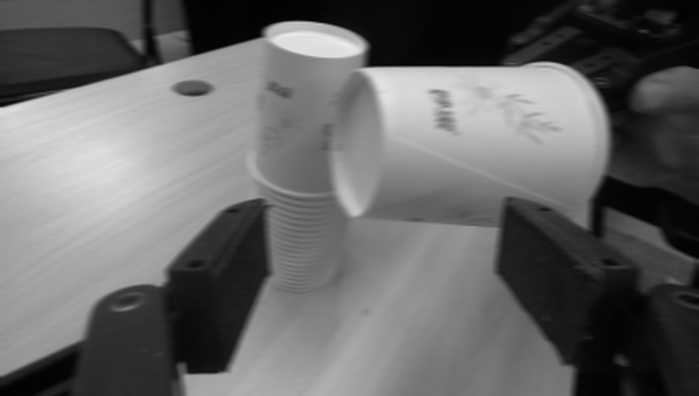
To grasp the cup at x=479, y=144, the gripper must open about 2.3 in.
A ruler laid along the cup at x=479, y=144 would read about 4.1 in.
